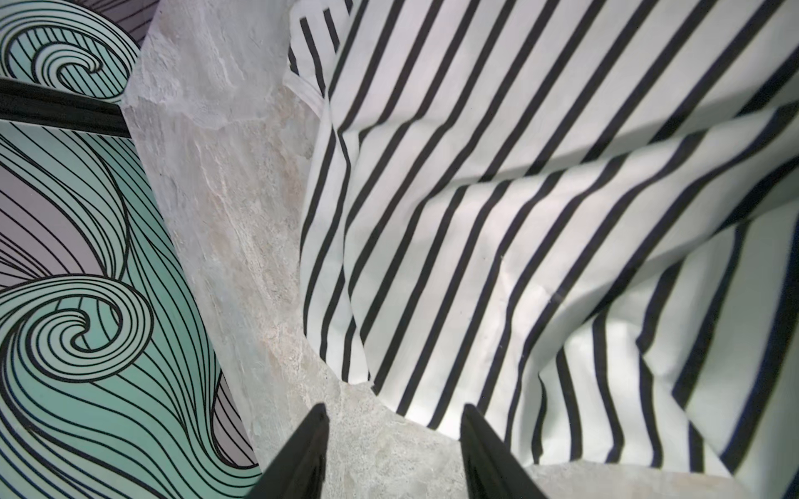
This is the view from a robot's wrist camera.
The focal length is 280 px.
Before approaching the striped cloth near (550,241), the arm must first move 8.2 cm to the right and 2.6 cm up.
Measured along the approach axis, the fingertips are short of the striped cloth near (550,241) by 7.3 cm.
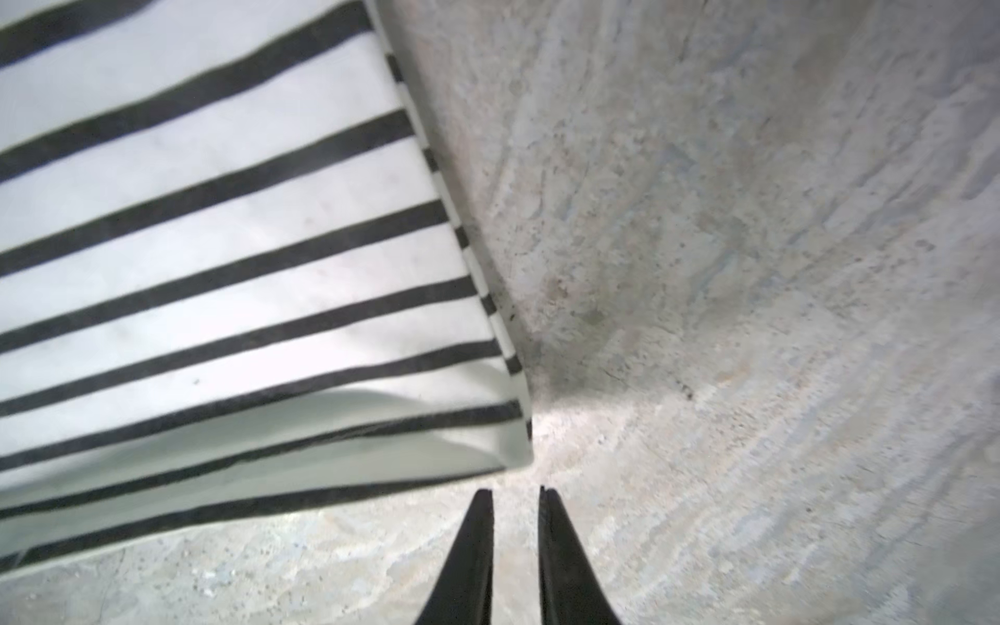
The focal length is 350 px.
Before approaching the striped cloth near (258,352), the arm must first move 7.1 cm to the left and 3.3 cm up.
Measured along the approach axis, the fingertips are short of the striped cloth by 2.1 cm.
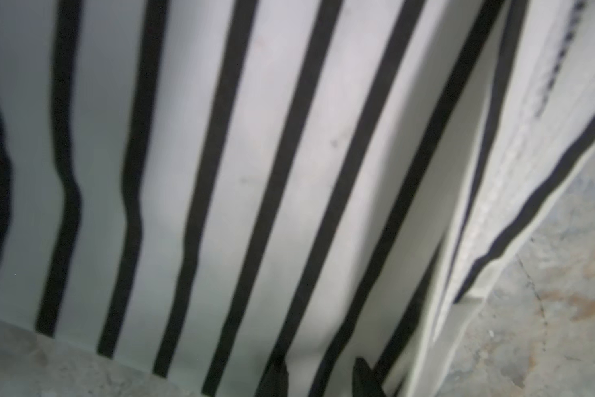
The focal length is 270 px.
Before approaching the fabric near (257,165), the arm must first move 1.9 cm to the left and 6.4 cm up.
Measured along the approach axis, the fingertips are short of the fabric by 1.3 cm.
